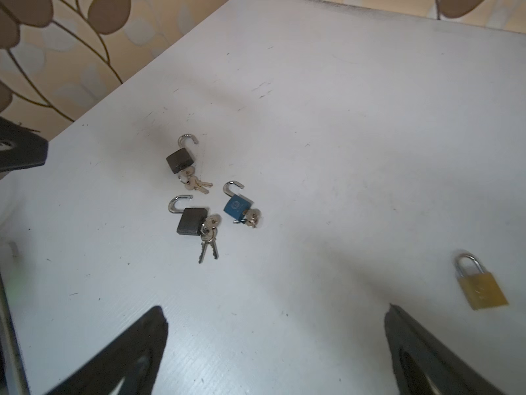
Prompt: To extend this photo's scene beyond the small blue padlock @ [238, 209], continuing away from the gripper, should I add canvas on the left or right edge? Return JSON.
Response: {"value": "left"}

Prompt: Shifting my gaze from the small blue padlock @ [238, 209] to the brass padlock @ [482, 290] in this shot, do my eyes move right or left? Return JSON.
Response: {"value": "right"}

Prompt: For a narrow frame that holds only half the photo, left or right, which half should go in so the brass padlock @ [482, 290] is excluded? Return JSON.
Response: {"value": "left"}

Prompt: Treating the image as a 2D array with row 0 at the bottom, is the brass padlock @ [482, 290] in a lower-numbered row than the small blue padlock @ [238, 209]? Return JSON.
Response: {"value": "yes"}

